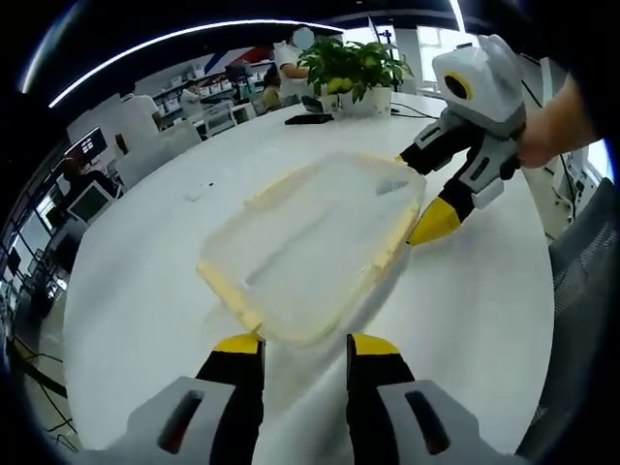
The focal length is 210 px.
* **camera range to the white counter at pixel x=146, y=291:** 20.3 cm
* **the point at x=385, y=119 → the white counter at pixel x=146, y=291 length:** 75.1 cm
* **3D dist the point at x=279, y=357 to the point at x=170, y=189:** 49.9 cm
* **point-to-point distance the point at x=368, y=145–the point at x=284, y=76:** 130.6 cm
